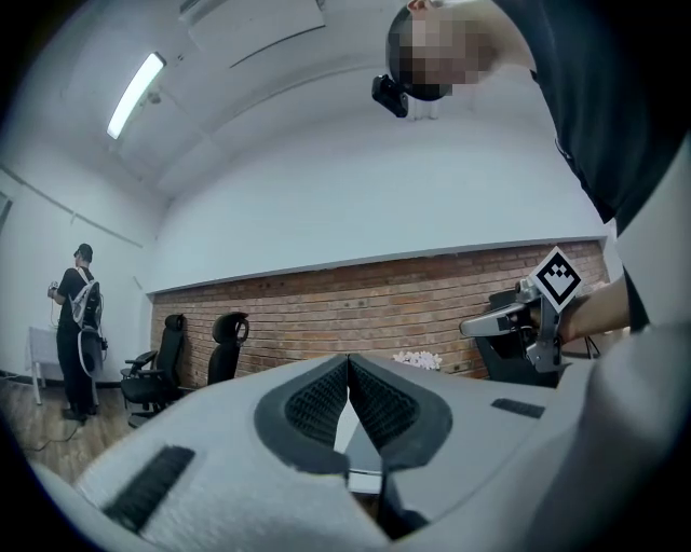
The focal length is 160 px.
- How far away does point (346, 236) sit from the point where this was shot?
- 93.2 centimetres
- Estimate the camera's range to point (240, 292).
- 119.5 centimetres
- how far away is point (348, 285) from the camera in this shot
- 100.1 centimetres
- Is point (414, 331) nearer the camera than point (256, 249) is? Write 1 for yes and 0 for no.
- 1
